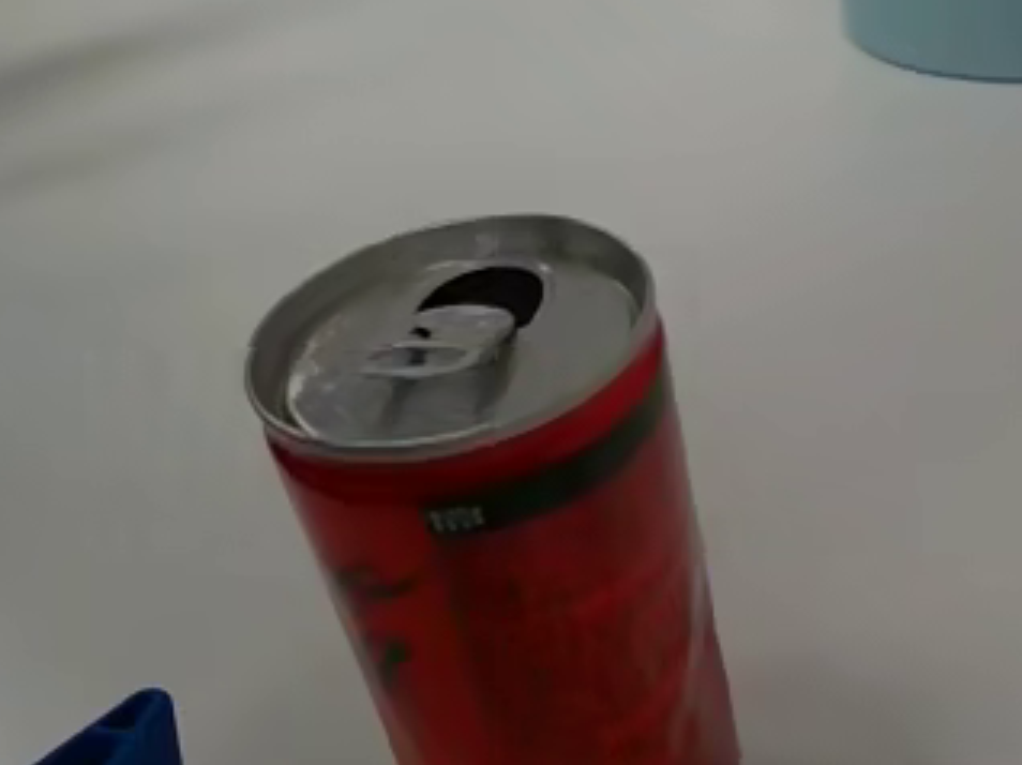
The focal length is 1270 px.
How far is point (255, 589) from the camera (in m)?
0.280
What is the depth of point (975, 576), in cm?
25.0
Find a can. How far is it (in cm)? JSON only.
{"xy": [509, 573], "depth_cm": 14.7}
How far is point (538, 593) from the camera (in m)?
0.150
